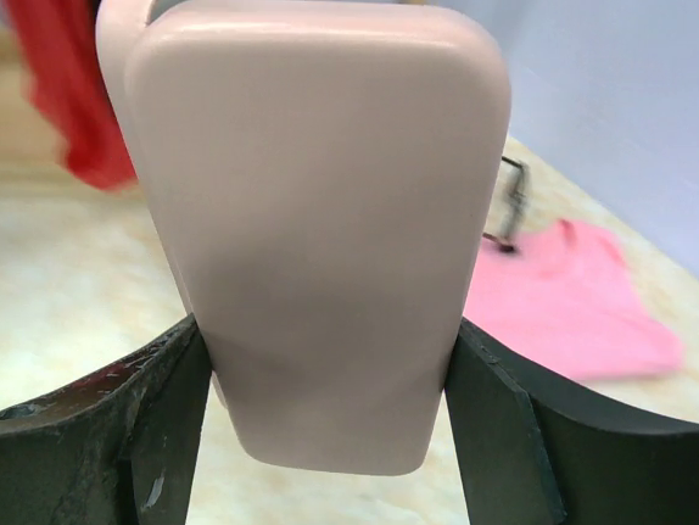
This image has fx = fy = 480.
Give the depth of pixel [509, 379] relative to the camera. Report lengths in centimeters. 9.4
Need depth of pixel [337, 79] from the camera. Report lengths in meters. 0.074
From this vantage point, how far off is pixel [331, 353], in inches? 4.8
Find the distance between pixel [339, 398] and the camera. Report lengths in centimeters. 13.5
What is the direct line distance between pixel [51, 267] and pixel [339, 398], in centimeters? 42.8
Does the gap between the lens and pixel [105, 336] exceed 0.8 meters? no
